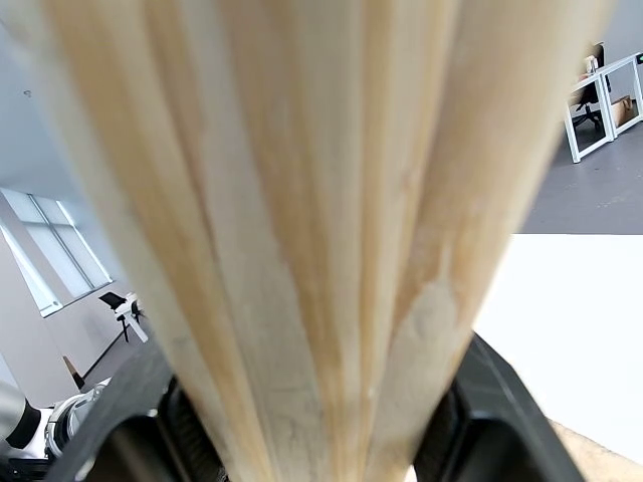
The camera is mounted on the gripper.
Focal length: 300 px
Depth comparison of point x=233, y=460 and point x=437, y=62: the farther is point x=233, y=460.
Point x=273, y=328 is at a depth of 4.9 centimeters.
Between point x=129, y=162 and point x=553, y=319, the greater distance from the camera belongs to point x=553, y=319.
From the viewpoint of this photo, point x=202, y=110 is 3.6 centimeters away.
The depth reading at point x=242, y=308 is 4.7 centimeters.
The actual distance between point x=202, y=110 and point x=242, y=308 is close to 2.8 centimeters.
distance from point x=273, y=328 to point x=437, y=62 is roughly 4.2 centimeters
